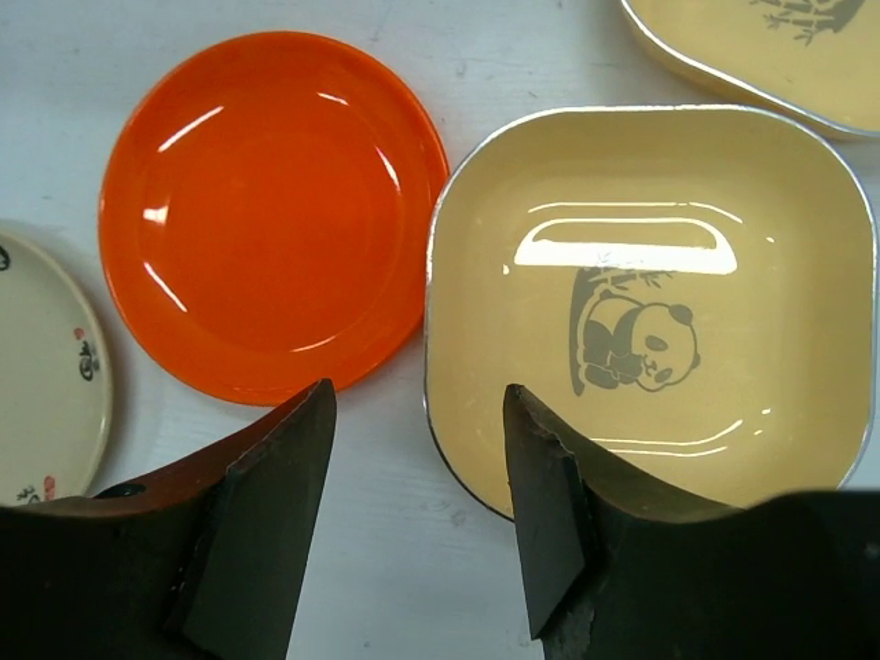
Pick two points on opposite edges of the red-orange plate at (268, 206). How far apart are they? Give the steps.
True size ≈ 14.9 cm
Edge pixels: (235, 401), (301, 33)
Size in pixels = √((301 − 235)² + (401 − 33)²) = 374 px
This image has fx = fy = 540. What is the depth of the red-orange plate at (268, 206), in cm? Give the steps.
Depth = focal length × true size ÷ size in pixels = 540 × 14.9 ÷ 374 = 21.5 cm
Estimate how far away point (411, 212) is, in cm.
21.7
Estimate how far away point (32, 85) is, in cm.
24.8
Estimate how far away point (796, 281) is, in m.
0.200
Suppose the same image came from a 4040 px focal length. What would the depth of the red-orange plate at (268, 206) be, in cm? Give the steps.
Depth = focal length × true size ÷ size in pixels = 4040 × 14.9 ÷ 374 = 161.0 cm
